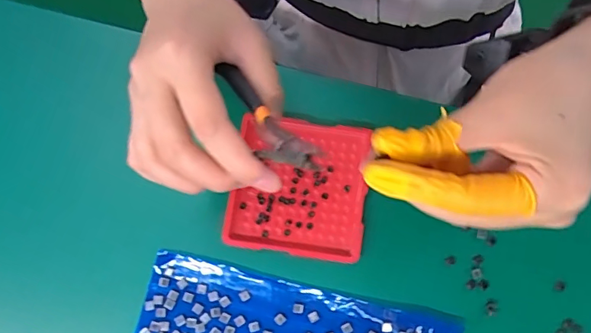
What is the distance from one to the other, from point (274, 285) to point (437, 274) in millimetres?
121

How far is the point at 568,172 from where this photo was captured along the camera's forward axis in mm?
196

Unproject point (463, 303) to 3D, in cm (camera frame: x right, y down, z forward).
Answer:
(12.3, 10.0, 34.4)

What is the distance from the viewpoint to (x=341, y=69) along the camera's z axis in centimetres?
49.4

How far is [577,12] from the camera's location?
0.898 ft

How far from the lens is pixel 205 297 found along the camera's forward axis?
13.61 inches

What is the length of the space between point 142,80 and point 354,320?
22.3 cm

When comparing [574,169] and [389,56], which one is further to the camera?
[389,56]

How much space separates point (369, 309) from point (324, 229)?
66 mm

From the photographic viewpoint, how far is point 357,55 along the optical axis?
1.589 feet

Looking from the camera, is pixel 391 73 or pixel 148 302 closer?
pixel 148 302

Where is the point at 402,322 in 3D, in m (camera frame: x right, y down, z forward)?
(0.077, 0.112, 0.341)

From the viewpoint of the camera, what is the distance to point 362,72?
19.31 inches

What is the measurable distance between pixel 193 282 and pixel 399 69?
28.8cm

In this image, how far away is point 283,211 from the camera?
0.36 metres

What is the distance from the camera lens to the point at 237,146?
0.727 feet

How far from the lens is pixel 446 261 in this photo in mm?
349

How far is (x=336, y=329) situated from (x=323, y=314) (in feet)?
0.05

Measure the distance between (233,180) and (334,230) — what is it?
13.8cm

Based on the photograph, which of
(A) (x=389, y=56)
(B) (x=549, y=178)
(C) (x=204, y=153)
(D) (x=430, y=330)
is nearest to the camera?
(B) (x=549, y=178)

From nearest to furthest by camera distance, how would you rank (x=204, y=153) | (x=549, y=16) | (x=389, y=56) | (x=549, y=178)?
(x=549, y=178), (x=204, y=153), (x=389, y=56), (x=549, y=16)

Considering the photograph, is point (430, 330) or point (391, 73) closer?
point (430, 330)

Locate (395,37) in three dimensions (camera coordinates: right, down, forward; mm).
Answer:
(96, -124, 454)
